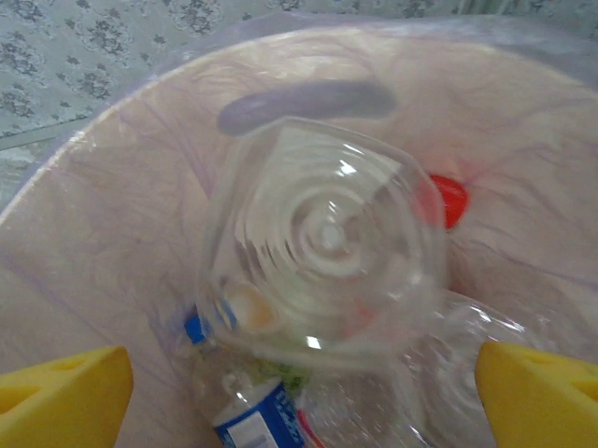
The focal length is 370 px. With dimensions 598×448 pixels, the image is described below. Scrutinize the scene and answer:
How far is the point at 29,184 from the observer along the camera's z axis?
0.462ft

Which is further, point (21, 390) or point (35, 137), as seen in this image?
point (35, 137)

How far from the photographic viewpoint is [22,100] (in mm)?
503

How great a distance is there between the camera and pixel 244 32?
156 millimetres

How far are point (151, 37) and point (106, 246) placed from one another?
15.28 inches

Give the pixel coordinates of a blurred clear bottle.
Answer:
[322,243]

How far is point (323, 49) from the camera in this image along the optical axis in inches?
6.13

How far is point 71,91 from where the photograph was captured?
506 millimetres

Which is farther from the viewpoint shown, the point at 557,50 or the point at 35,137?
the point at 35,137

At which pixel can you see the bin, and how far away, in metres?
(121, 187), 0.170 metres

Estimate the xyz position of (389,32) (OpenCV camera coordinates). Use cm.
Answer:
(3.7, -8.0, 15.1)

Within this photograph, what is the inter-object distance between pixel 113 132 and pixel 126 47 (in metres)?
0.392

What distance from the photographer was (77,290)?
0.531 ft

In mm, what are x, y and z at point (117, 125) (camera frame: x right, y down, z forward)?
(-76, -41, 150)

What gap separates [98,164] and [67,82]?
1.449 ft

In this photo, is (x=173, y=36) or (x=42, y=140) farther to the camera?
(x=42, y=140)

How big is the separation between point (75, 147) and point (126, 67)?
1.363 ft

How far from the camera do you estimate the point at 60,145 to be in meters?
0.143

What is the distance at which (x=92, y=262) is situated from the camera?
0.555 feet
